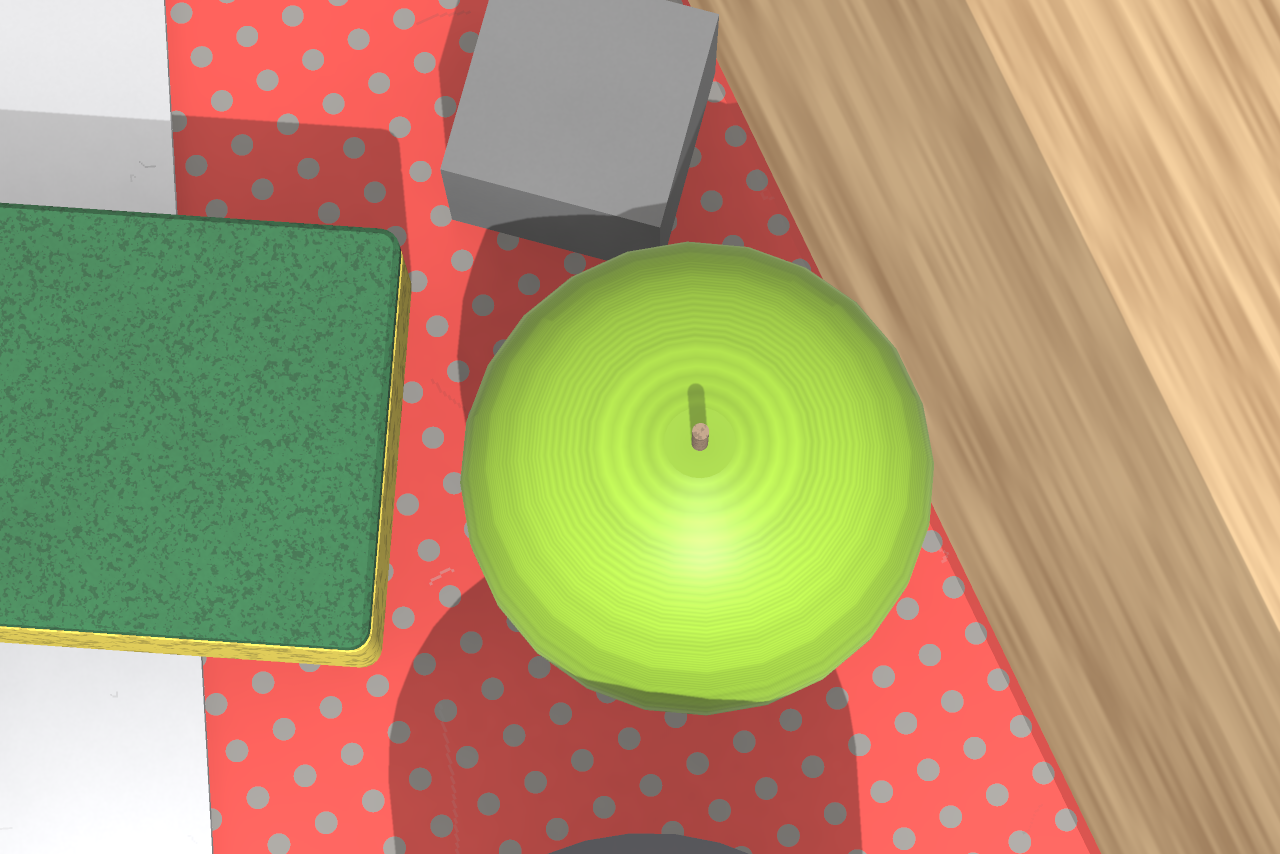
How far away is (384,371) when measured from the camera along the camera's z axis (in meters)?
0.590

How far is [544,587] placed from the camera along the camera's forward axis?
565 millimetres

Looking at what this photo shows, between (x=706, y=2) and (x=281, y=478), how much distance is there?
769 millimetres

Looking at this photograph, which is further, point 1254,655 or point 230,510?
point 1254,655

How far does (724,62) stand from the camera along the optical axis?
133.2cm

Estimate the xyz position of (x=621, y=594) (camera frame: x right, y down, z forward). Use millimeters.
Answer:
(-3, 25, 558)

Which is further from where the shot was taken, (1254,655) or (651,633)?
(1254,655)

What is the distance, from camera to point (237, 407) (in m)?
0.589

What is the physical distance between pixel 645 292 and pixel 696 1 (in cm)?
78.0

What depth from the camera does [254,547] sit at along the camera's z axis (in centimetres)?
58.6

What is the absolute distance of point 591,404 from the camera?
55.9 centimetres

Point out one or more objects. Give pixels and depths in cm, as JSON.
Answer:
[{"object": "block", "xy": [581, 121], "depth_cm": 59.6}]

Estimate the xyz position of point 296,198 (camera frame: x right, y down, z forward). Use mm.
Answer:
(-58, -39, 631)

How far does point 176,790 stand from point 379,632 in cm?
4.3

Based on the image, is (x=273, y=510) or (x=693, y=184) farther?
(x=693, y=184)

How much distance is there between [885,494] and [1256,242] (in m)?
0.781

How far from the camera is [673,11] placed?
599mm

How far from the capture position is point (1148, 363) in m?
1.313
